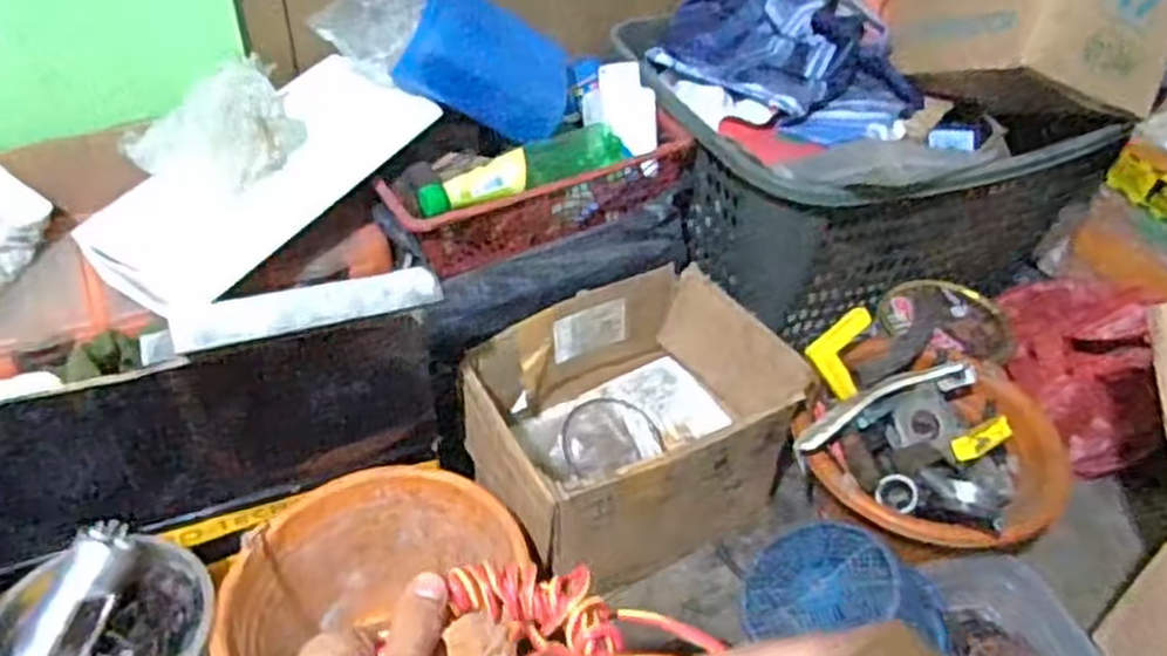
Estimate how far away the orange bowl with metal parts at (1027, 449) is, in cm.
88.2
